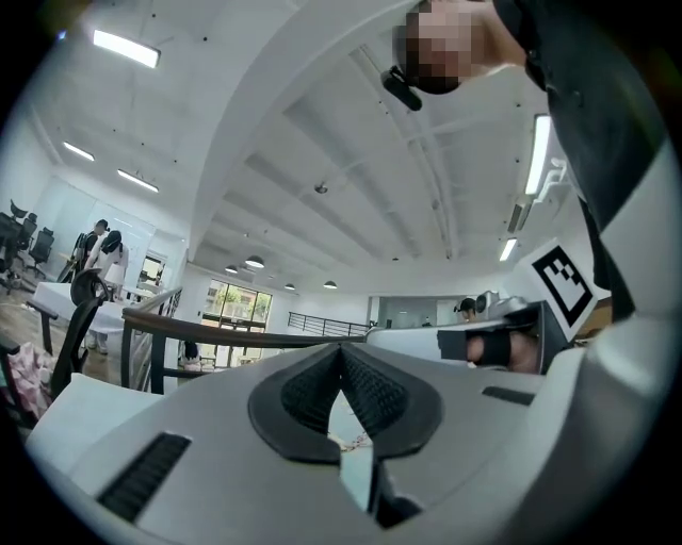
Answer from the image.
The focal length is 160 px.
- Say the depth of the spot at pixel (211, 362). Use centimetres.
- 521.5 cm or so.
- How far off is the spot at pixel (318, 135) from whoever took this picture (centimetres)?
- Depth: 195.5 cm.
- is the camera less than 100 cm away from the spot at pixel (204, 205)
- no
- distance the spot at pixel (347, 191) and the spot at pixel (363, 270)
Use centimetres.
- Roughly 396.7 cm.
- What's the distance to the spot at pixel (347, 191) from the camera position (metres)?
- 3.214 m or so.
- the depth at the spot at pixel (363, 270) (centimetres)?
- Its depth is about 667.9 cm.
